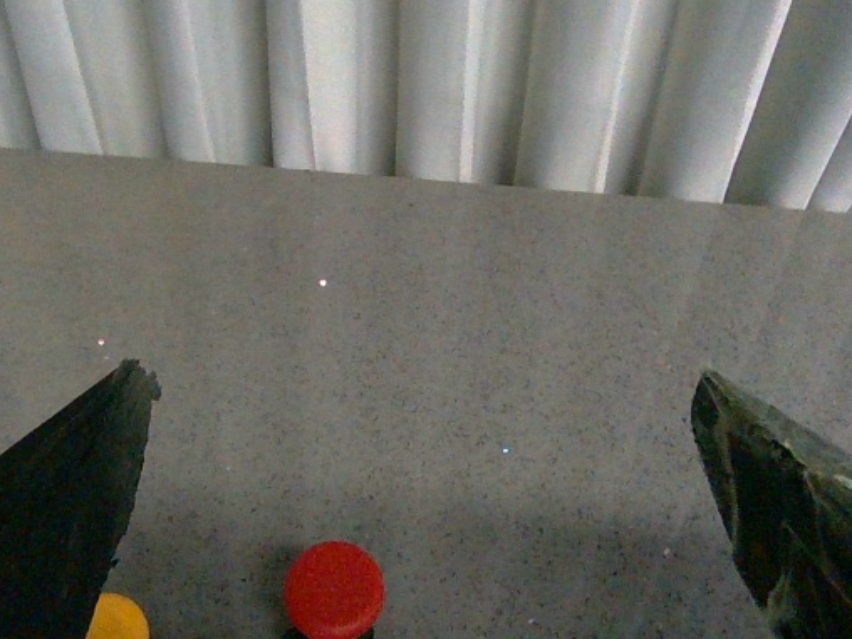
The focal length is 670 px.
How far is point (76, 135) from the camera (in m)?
0.746
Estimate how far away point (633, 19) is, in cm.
58.8
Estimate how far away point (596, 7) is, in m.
0.581
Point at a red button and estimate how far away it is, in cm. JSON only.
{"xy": [334, 591], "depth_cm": 24.0}
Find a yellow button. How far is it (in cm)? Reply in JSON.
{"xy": [118, 616], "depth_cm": 23.3}
